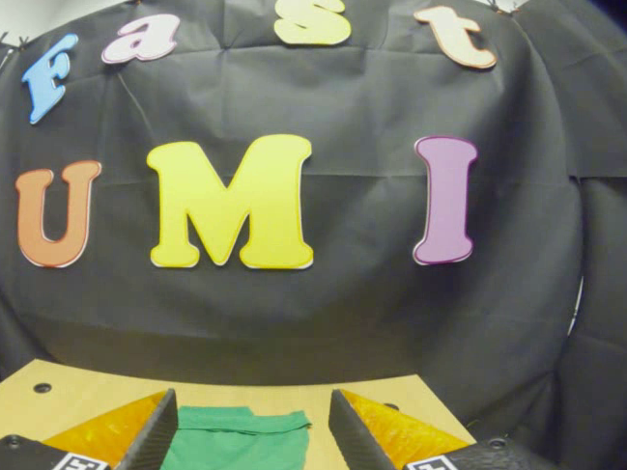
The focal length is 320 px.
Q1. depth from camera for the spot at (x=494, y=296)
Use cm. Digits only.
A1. 67.9

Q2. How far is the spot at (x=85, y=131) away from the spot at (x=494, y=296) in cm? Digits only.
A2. 115.7

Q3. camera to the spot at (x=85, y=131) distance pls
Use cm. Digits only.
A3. 60.1

